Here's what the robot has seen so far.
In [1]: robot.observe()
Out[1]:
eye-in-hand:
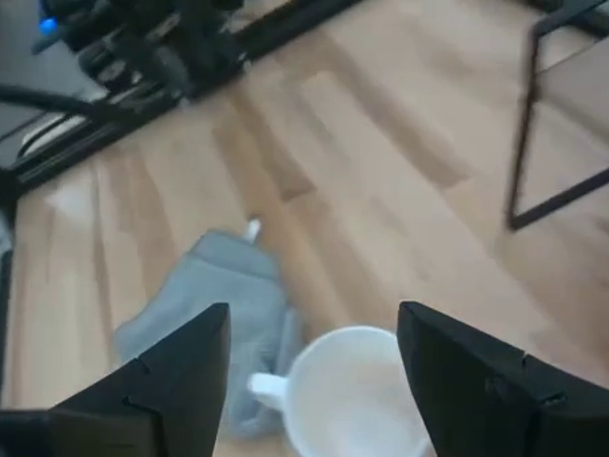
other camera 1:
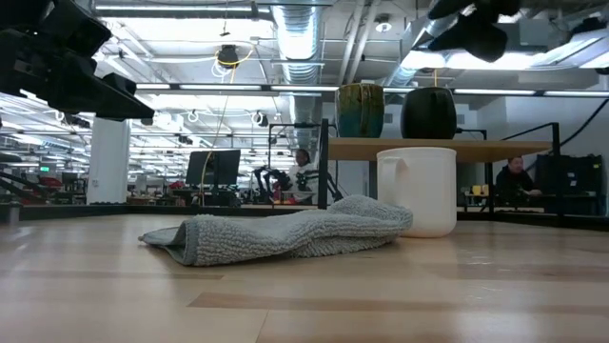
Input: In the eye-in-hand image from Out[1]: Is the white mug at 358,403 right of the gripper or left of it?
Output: Right.
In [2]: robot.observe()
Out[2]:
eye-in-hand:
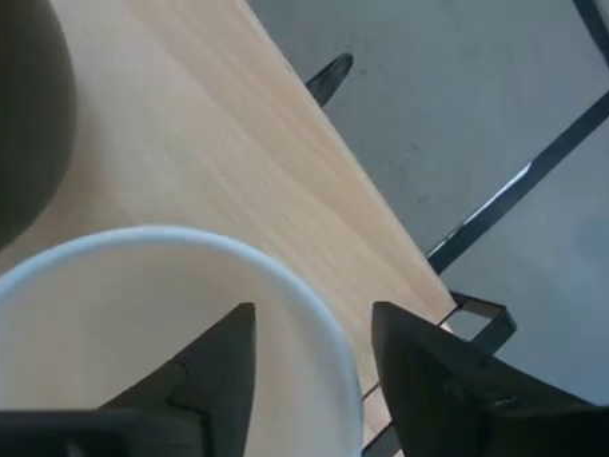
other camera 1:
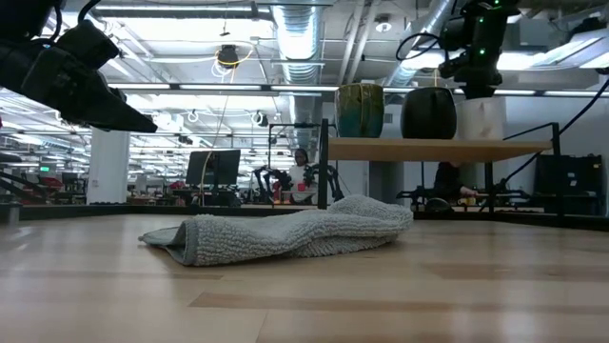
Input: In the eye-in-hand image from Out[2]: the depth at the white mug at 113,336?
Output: 6.4 inches.
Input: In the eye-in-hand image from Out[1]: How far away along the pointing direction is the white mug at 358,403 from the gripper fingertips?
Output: 4.5 inches.
